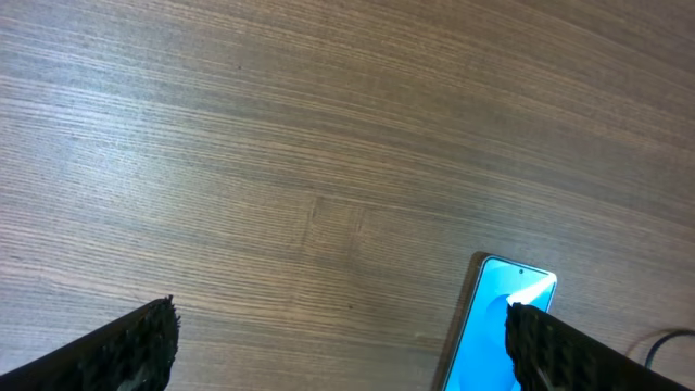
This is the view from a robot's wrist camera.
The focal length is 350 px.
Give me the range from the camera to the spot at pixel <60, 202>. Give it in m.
I'd say 0.231 meters.
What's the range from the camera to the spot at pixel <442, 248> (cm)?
28.2 centimeters from the camera.
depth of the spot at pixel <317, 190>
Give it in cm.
26.2 centimeters from the camera.
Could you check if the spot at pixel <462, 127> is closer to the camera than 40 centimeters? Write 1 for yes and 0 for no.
1
